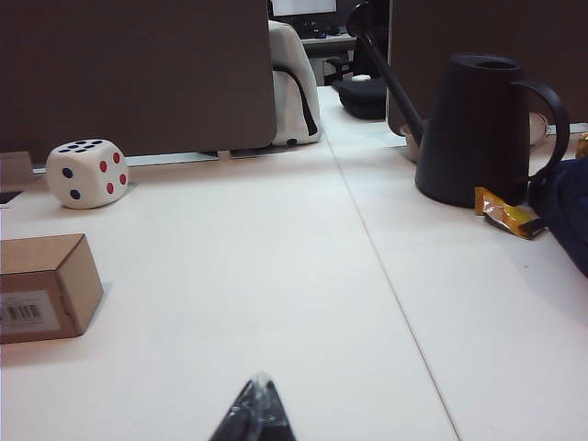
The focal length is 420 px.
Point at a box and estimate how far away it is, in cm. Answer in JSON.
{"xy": [50, 280], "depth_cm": 33.2}
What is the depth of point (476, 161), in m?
0.509
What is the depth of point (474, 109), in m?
0.495
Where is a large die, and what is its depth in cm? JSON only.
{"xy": [86, 169], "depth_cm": 56.8}
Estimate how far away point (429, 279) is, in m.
0.401
